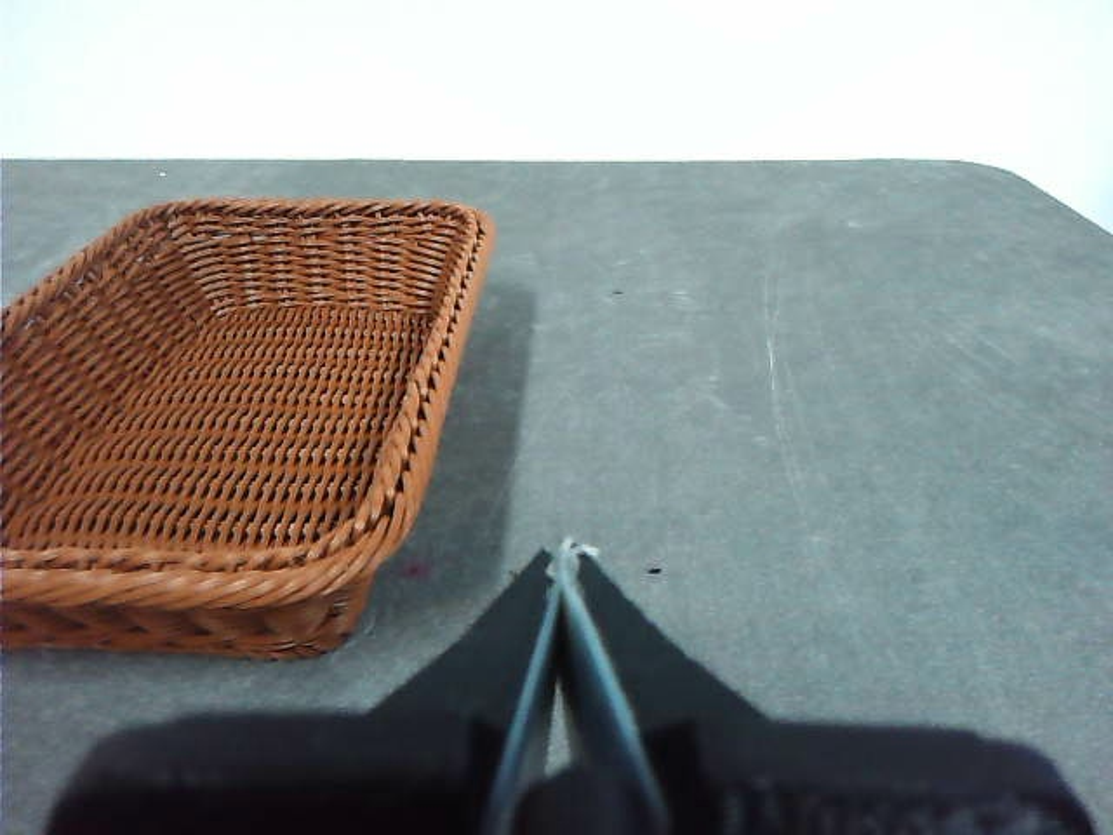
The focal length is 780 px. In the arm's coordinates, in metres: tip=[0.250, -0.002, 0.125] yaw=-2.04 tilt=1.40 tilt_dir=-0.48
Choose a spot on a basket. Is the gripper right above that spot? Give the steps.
Basket: at (235, 420)
Spot straight below the gripper: below the picture
Gap right in the picture ≈ -0.144 m
Gap up in the picture ≈ 0.196 m
Picture right, in the arm's axes = (cos(yaw), sin(yaw)) = (cos(-2.04), sin(-2.04)) = (-0.452, -0.892)
Picture up, in the arm's axes = (-sin(yaw), cos(yaw)) = (0.892, -0.452)
Move = gap right × picture right + gap up × picture up = -0.144 × (-0.452, -0.892) + 0.196 × (0.892, -0.452) = (0.240, 0.040) m
Goal = tip + move = (0.250, -0.002) + (0.240, 0.040) = (0.490, 0.038) m
Length of the move = √(0.240² + 0.040²) = 0.243 m
Lined up (within 0.02 m)? 0.243 ≥ 0.02, so no
